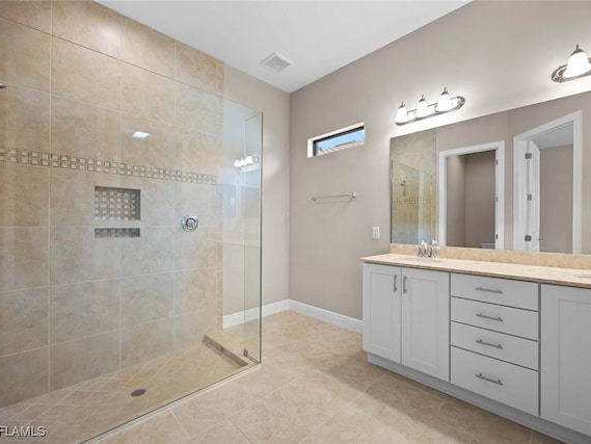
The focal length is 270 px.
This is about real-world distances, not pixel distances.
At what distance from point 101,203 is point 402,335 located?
230 centimetres

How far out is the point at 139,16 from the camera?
7.57ft

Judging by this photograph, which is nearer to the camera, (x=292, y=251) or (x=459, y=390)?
(x=459, y=390)

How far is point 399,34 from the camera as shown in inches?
95.5

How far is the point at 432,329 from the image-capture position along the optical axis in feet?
5.76

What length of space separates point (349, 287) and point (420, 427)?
1.51 metres

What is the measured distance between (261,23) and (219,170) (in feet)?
4.29

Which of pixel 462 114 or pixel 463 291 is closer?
pixel 463 291

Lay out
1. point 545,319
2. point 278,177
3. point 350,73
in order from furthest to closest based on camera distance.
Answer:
point 278,177 → point 350,73 → point 545,319

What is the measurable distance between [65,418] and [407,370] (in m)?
2.14

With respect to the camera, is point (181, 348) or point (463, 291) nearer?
point (463, 291)

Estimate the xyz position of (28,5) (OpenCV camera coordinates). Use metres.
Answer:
(-1.82, -1.48, 1.92)

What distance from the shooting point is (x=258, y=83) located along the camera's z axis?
128 inches

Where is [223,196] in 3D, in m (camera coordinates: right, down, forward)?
(-0.65, -0.24, 2.48)

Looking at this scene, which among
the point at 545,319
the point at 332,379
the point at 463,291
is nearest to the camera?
the point at 545,319

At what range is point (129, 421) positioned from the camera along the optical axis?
155 centimetres

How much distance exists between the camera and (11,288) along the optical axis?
1.64 meters

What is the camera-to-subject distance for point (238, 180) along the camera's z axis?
2.50 metres

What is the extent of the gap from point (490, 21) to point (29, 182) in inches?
130

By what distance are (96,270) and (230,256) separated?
3.29 feet

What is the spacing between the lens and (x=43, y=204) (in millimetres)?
1718

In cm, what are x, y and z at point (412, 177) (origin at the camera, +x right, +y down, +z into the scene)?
(107, -41, 239)

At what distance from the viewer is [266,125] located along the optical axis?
3346mm
